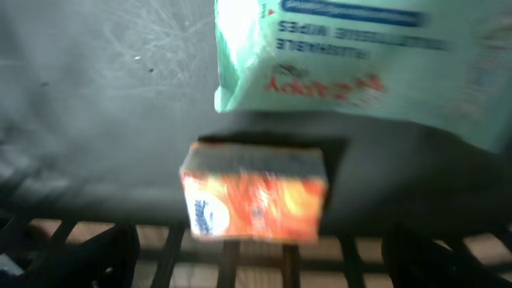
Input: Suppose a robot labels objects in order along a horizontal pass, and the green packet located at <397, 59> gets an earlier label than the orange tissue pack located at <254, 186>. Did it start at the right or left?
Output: right
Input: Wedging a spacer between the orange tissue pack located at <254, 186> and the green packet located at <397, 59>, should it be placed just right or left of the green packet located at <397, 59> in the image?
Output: left
